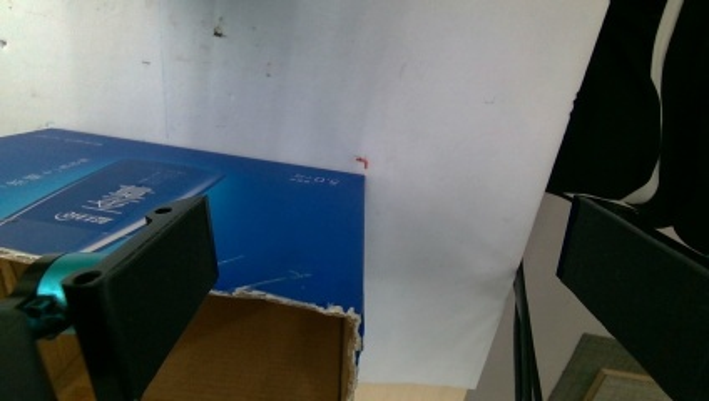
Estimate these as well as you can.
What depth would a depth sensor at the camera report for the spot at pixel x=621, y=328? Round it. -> 8 cm
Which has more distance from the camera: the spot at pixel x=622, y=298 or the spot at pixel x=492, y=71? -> The spot at pixel x=492, y=71
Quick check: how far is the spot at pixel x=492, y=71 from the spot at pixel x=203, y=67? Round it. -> 20 cm
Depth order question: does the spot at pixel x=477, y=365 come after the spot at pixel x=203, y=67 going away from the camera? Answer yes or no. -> Yes
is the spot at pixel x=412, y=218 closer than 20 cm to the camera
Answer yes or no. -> No
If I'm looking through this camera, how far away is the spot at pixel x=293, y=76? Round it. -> 26 cm
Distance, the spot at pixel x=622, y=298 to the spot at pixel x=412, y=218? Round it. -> 22 cm
